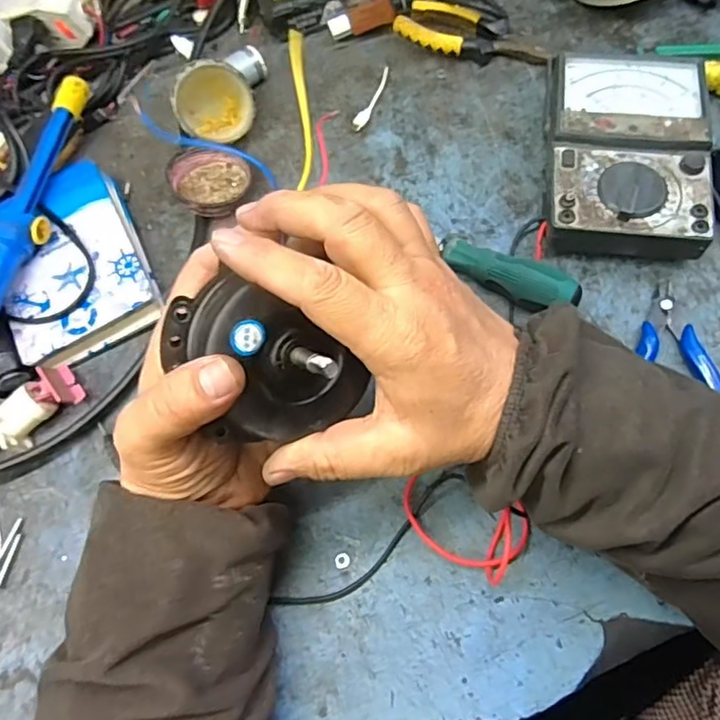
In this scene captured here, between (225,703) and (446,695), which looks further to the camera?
(446,695)

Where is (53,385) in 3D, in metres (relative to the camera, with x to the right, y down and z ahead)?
(-0.201, 0.016, 0.408)

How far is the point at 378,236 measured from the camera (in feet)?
0.805

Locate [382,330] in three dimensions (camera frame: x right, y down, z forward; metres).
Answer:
(0.011, -0.013, 0.238)

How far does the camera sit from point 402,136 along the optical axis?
18.81 inches

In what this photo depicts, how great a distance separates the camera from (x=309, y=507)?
0.374 meters

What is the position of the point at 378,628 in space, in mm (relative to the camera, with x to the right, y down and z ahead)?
(13, 157, 345)

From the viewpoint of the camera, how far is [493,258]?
15.42 inches

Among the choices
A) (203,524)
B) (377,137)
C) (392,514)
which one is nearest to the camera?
(203,524)

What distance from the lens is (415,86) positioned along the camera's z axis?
19.40 inches

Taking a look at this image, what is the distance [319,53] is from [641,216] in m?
0.329

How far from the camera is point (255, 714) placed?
0.303 m

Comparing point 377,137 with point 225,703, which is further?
point 377,137

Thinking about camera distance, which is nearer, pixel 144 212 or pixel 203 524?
pixel 203 524

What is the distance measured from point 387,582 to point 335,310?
197mm

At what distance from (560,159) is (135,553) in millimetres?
361

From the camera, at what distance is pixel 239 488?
1.013 feet

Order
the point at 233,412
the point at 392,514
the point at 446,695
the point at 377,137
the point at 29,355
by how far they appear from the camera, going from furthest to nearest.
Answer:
1. the point at 377,137
2. the point at 29,355
3. the point at 392,514
4. the point at 446,695
5. the point at 233,412

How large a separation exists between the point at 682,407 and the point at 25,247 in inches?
17.10

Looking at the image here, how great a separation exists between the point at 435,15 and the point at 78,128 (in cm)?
32.5

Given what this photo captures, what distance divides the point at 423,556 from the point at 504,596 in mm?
53

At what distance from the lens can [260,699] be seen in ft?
1.012

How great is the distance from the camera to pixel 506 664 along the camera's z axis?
1.064 feet
